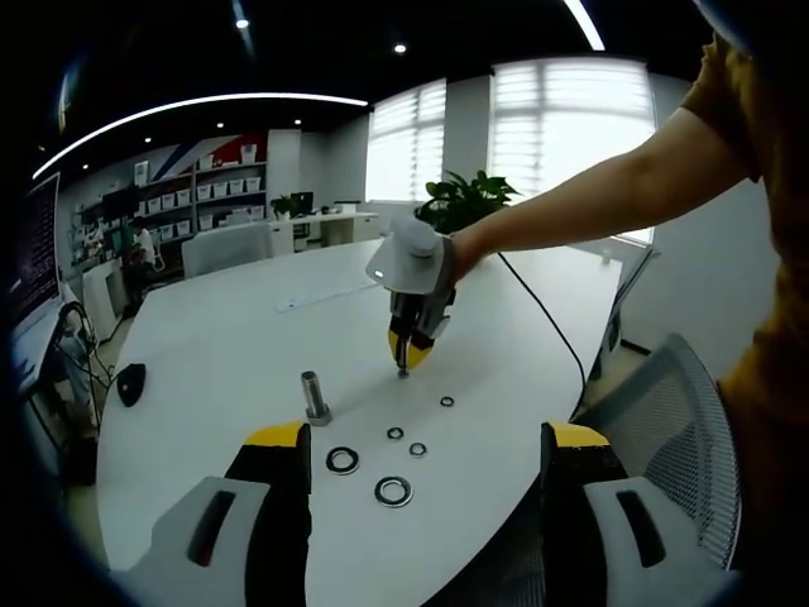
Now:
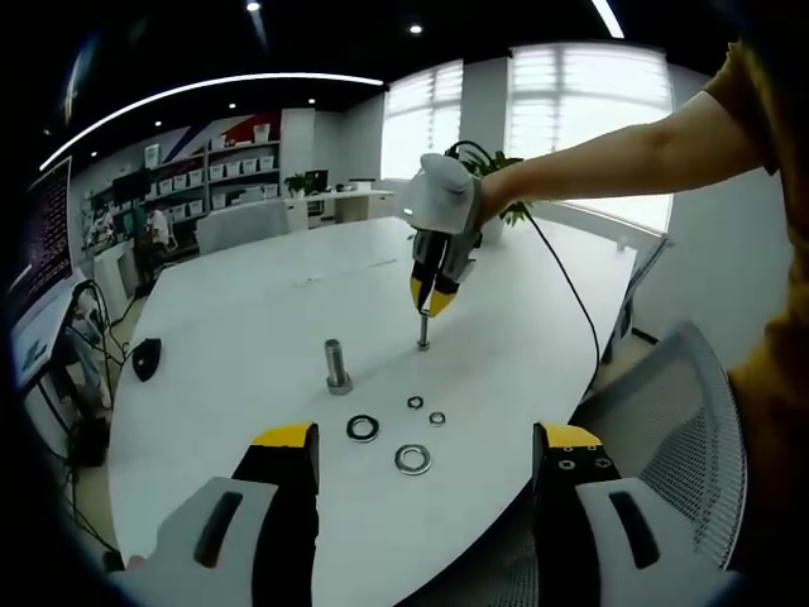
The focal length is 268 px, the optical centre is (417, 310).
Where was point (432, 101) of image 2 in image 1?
[416, 121]
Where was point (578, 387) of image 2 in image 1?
[564, 410]
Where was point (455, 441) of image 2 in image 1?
[437, 473]
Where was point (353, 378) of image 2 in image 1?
[332, 409]
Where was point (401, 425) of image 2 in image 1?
[381, 457]
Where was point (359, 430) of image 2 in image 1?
[339, 462]
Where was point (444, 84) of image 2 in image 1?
[427, 103]
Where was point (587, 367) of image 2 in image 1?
[573, 389]
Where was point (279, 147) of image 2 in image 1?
[266, 168]
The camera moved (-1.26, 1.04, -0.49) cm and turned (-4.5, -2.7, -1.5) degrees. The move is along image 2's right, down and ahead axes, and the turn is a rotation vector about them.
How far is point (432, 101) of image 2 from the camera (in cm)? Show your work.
Same point in image 1: (416, 121)
Lens distortion: too large to triangulate
Estimated depth ≈ 309.4 cm
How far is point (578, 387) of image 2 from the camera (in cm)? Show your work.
Same point in image 1: (564, 410)
Lens distortion: too large to triangulate
Estimated depth ≈ 32.0 cm
